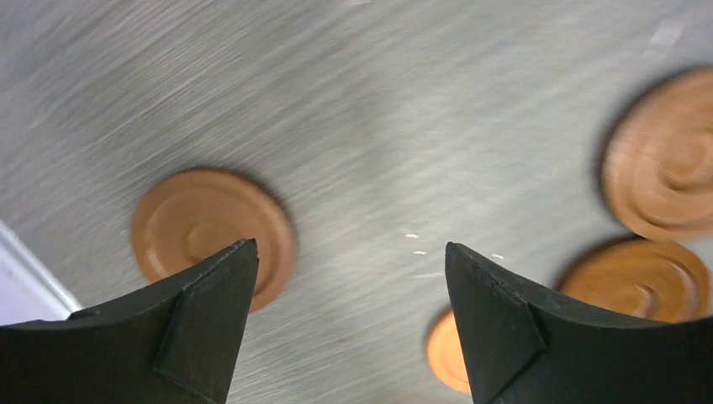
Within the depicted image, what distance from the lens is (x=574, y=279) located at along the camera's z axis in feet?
0.84

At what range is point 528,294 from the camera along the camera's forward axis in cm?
8.8

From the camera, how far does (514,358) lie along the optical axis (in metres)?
0.09

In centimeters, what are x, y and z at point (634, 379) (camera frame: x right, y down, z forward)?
(4.1, 2.6, 5.3)

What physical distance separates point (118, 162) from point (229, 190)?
0.07m

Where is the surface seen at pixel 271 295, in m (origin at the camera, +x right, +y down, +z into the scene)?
(-0.060, 0.064, 0.255)

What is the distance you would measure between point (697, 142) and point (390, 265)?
207 mm

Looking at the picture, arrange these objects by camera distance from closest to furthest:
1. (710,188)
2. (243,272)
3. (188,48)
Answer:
(243,272)
(188,48)
(710,188)

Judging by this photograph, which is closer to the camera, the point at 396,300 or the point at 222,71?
the point at 222,71

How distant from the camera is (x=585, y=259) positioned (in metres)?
0.26

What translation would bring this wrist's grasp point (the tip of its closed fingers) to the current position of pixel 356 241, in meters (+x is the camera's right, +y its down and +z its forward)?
(0.002, 0.008, 0.103)

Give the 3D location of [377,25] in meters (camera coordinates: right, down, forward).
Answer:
(0.012, -0.102, 0.206)

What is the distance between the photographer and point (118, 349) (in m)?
0.06

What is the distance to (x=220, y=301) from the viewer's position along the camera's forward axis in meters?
0.11

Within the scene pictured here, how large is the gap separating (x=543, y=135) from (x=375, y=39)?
0.394 ft

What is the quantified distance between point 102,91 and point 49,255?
0.13 metres

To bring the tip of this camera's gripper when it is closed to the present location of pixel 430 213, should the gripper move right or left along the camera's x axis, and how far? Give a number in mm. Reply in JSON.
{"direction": "right", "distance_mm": 52}

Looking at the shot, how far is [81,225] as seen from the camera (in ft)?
0.81

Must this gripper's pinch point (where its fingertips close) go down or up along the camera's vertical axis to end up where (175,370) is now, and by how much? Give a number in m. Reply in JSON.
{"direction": "down", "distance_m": 0.021}

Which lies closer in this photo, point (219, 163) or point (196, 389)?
point (196, 389)

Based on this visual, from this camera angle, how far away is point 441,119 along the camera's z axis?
0.736 ft

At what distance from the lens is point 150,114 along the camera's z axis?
0.730 feet

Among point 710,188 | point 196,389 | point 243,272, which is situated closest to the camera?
point 196,389

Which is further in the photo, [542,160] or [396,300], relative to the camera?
[396,300]

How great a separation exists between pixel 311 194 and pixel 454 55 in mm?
122

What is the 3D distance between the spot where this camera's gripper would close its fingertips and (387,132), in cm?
10.2

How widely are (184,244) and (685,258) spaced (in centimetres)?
34.6
